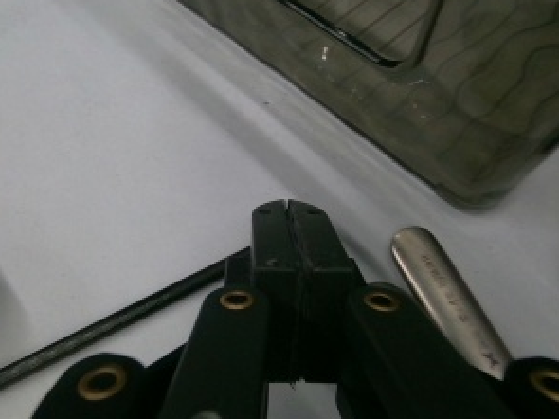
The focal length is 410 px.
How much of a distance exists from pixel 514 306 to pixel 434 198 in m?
0.034

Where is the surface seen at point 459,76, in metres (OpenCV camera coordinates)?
(0.038, -0.028, 0.089)

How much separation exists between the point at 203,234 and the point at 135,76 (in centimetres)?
6.8

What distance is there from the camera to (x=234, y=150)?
13.0cm

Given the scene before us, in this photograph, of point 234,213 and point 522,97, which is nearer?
point 522,97

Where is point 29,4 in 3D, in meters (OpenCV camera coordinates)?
(-0.106, -0.087, 0.163)

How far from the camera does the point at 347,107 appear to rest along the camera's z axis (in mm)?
125

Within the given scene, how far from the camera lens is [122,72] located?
5.71 inches

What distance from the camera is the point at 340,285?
0.072 metres

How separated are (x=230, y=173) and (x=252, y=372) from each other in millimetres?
81

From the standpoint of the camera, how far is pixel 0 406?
0.321ft

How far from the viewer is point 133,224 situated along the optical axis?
0.119 meters

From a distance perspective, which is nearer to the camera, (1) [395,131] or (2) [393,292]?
(2) [393,292]

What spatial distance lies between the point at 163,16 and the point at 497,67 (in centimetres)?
12.5

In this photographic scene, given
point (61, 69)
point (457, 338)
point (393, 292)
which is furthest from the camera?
point (61, 69)

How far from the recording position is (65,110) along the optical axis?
5.44 inches

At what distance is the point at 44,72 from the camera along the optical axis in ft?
0.479

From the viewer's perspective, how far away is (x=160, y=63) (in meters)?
0.146

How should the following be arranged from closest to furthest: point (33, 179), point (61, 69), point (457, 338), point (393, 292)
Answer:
point (393, 292) < point (457, 338) < point (33, 179) < point (61, 69)

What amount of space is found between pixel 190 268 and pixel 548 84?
0.090 metres

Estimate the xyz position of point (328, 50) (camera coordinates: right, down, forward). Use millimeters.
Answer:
(13, -43, 113)

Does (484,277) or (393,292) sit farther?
(484,277)
